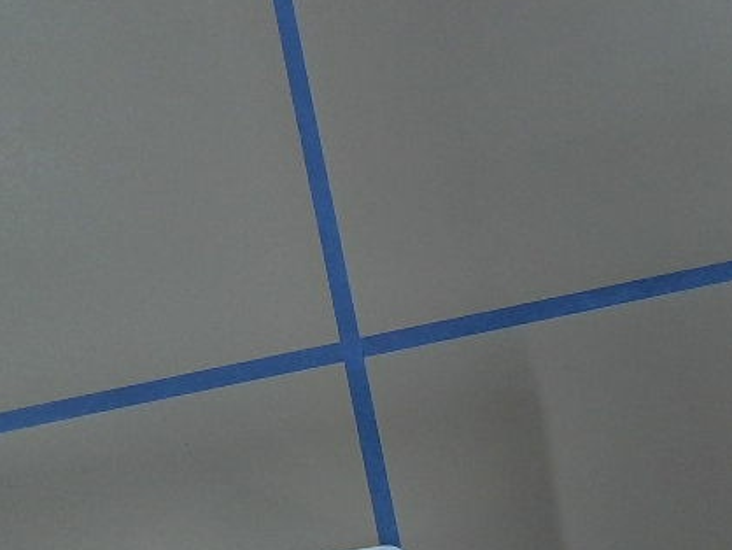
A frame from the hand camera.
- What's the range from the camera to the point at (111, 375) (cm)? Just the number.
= 41.4
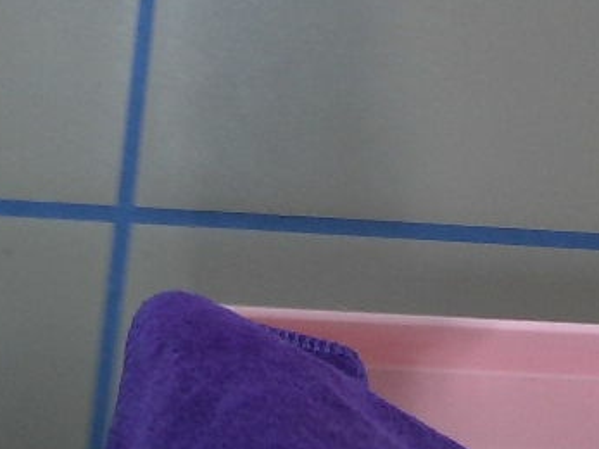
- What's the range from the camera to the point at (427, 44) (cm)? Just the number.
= 49.6
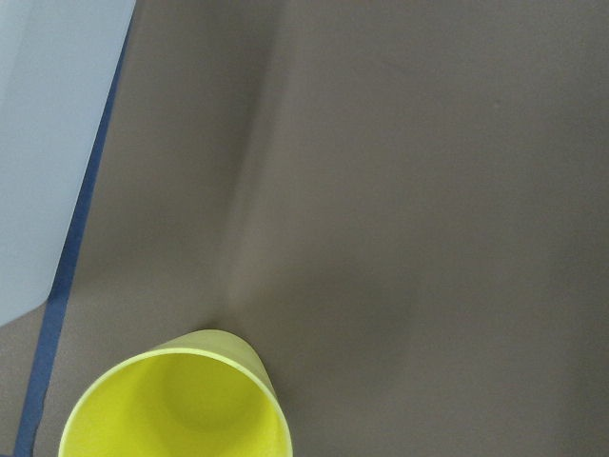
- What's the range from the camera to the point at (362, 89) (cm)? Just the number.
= 23.8
